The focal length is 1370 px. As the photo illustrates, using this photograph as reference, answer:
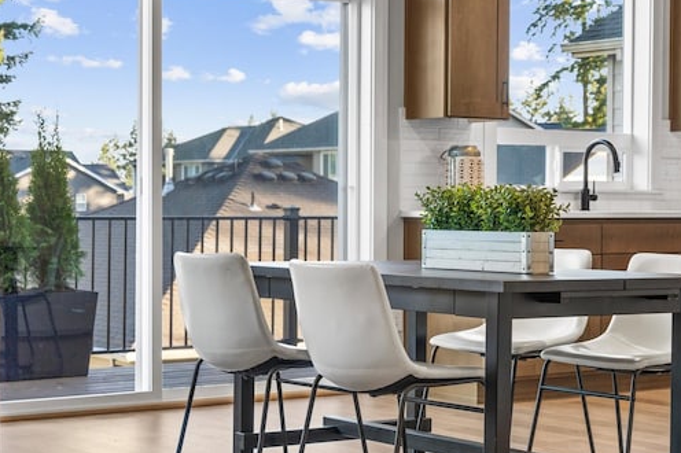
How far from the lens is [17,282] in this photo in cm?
619

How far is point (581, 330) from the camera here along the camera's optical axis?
5.20 meters

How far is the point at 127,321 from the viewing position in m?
6.52

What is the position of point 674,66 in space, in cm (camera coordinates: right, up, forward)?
(200, 96, 818)

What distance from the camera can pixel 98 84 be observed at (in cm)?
638

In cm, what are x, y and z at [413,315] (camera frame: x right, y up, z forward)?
(27, -33, 508)

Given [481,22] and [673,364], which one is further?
[481,22]

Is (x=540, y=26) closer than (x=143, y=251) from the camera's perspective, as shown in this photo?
No

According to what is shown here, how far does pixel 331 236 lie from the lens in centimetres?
721

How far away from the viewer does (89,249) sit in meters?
6.40

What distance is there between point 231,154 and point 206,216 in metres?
0.34

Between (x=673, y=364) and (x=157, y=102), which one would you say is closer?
(x=673, y=364)

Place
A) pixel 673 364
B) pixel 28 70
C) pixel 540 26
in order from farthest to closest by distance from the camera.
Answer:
pixel 540 26 → pixel 28 70 → pixel 673 364

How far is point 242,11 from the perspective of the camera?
6872mm

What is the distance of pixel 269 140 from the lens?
697cm

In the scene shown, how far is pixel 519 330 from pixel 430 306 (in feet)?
4.12

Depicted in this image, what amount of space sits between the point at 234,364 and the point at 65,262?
2.07m

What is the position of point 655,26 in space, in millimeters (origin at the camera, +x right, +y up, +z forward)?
(1869, 1185, 8127)

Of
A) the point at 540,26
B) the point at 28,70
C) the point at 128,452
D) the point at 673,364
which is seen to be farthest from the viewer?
the point at 540,26

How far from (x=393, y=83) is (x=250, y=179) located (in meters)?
0.93

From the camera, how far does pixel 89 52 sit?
636cm

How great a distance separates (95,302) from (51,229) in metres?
0.41

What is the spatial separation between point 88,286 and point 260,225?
993 millimetres
